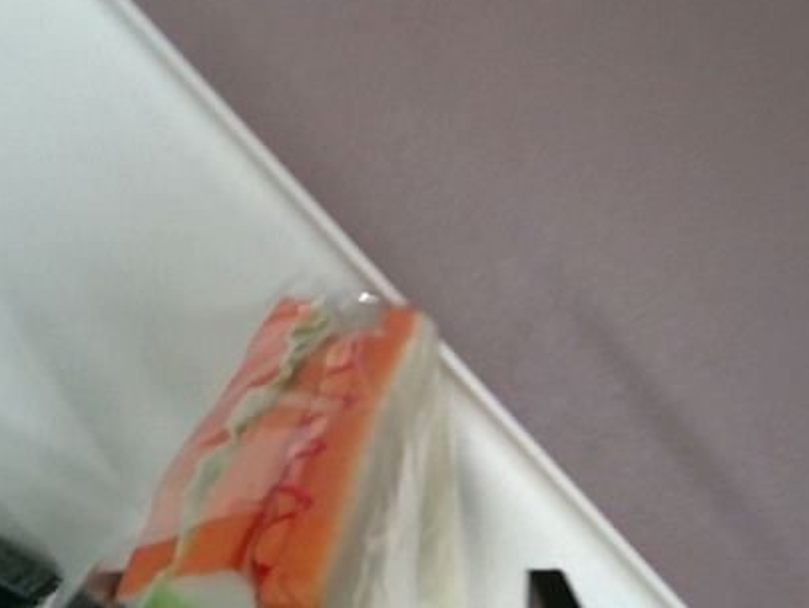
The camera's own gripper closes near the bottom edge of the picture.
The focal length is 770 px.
Is the tray at 18,240 positioned less than 0.08 m from the arm's fingertips? Yes or no? -> No.
